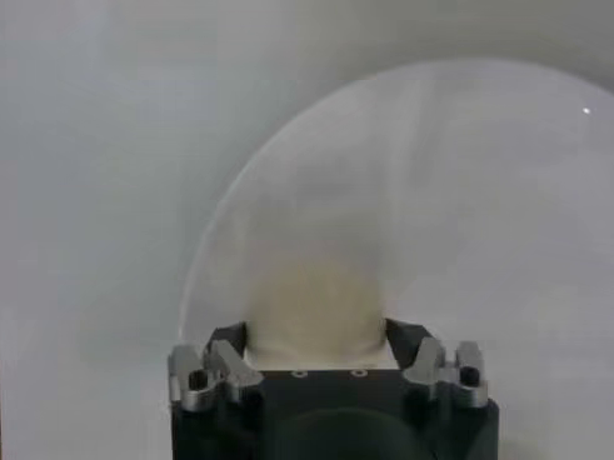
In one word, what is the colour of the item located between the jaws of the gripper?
Beige

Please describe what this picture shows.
A black gripper with metallic fittings has a blurred, pale, rounded item between its jaws, above a large, whitish, round plate on a grey surface.

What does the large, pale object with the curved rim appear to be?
It appears to be a round plate.

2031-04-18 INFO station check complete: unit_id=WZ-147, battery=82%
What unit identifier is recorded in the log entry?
The recorded unit identifier is WZ-147.

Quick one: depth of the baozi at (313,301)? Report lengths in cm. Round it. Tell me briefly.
Around 24 centimeters.

